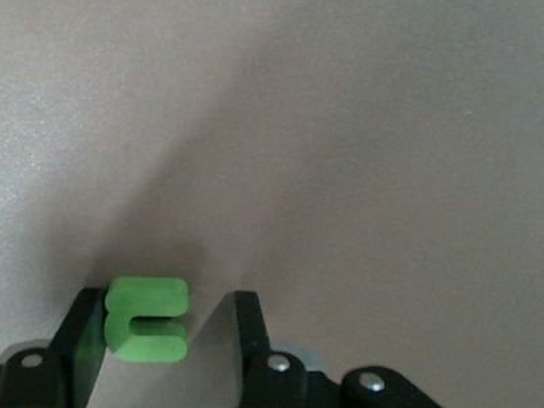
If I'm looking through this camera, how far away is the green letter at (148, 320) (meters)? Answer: 0.157 meters.
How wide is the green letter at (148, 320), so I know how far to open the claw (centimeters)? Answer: 2.3 centimeters.
